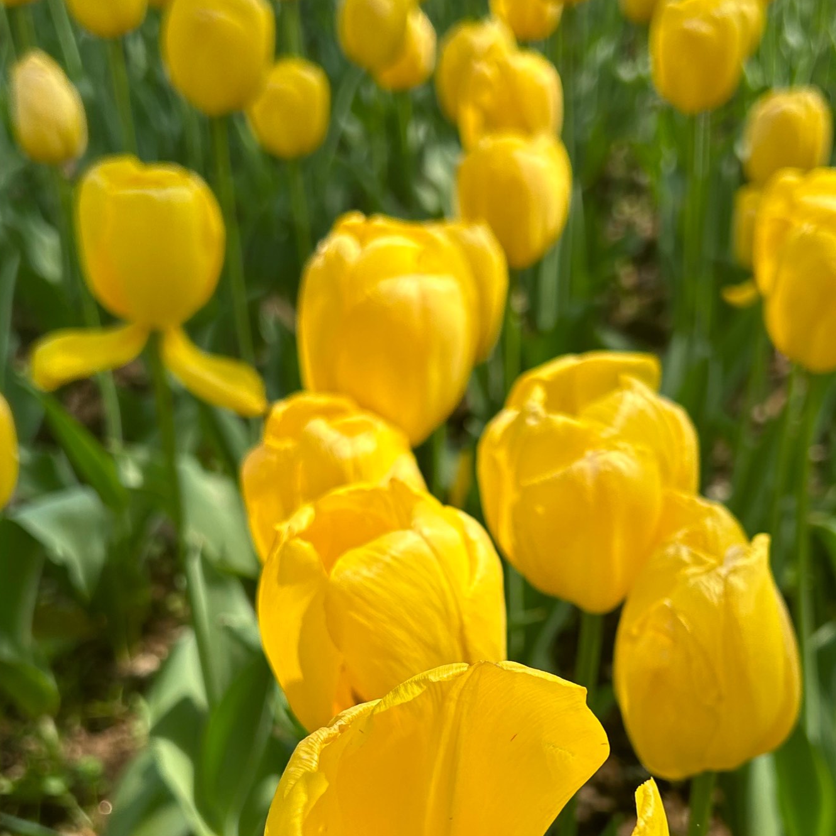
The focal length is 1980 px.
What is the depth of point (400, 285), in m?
0.51
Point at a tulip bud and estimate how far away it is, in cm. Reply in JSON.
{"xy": [706, 650], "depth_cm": 39.9}
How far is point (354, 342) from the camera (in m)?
0.52
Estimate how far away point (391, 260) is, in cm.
52.0
